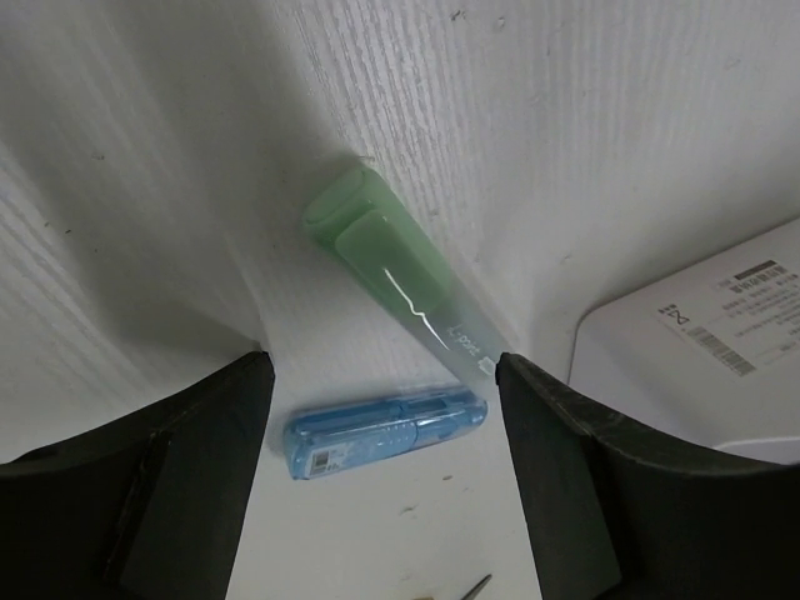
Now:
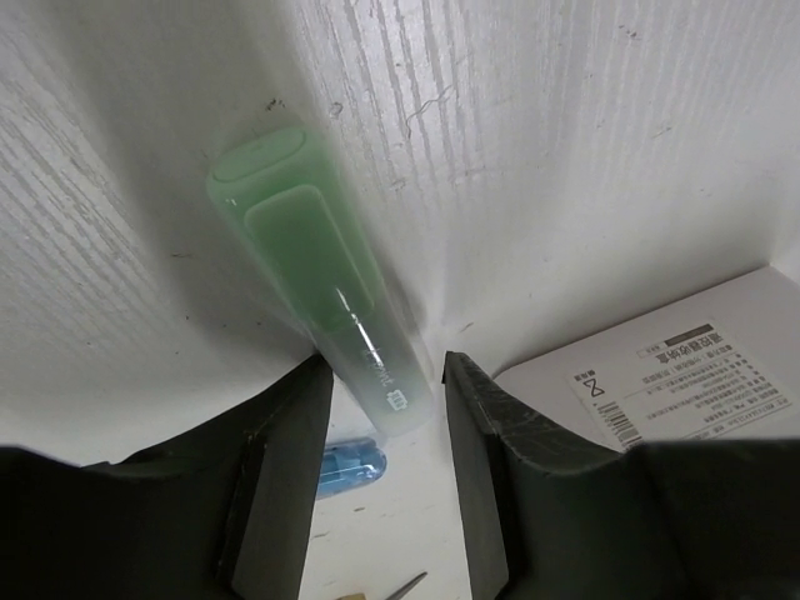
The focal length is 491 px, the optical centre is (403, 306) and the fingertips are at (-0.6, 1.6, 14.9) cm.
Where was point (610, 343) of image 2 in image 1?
[686, 281]
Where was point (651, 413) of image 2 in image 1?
[738, 332]
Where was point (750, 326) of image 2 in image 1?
out of view
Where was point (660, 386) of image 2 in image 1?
[740, 311]
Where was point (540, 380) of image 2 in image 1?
[628, 316]
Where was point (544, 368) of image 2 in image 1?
[629, 306]
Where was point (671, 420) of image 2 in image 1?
[758, 336]
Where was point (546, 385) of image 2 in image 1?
[634, 320]
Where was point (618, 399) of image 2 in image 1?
[703, 324]
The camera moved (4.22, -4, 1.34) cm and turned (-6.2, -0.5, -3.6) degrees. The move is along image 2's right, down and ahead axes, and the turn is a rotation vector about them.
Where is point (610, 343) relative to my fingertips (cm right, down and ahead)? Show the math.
In image 1: (686, 281)
Lens distortion: small
Without the rotation = (686, 281) rotated by (6.2, 0.5, 3.6) degrees = (697, 245)
Parallax in y = 245 - 343 = -98 px
Pixels from centre = 245 - 306 = -61 px
Depth = (focal length · move down - pixels from centre · move ahead) / parallax = (491 · (-4) - (-61) · 1.34) / (-98) = (-1964 - (-81.74)) / (-98) = -1882.26 / (-98) = 19.2 cm
Right of the camera = (x - centre x) · depth / focal length = (610 - 403) · 19.2 / 491 = 8.1 cm
Down from the camera = (y - centre y) · depth / focal length = (343 - 306) · 19.2 / 491 = 1.4 cm
From the fingertips = (right, down, depth) - fingertips = (8.1, 1.4, 19.2) - (-0.6, 1.6, 14.9) = (8.7, -0.2, 4.3) cm
Would the fingertips close on that exact spot? no
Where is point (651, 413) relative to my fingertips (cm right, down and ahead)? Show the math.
In image 1: (738, 332)
Lens distortion: small
Without the rotation = (738, 332) rotated by (6.2, 0.5, 3.6) degrees = (743, 300)
Parallax in y = 300 - 413 = -113 px
Pixels from centre = 300 - 306 = -6 px
Depth = (focal length · move down - pixels from centre · move ahead) / parallax = (491 · (-4) - (-6) · 1.34) / (-113) = (-1964 - (-8.04)) / (-113) = -1955.96 / (-113) = 17.3 cm
Right of the camera = (x - centre x) · depth / focal length = (651 - 403) · 17.3 / 491 = 8.7 cm
Down from the camera = (y - centre y) · depth / focal length = (413 - 306) · 17.3 / 491 = 3.8 cm
From the fingertips = (right, down, depth) - fingertips = (8.7, 3.8, 17.3) - (-0.6, 1.6, 14.9) = (9.3, 2.2, 2.4) cm
Would the fingertips close on that exact spot? no
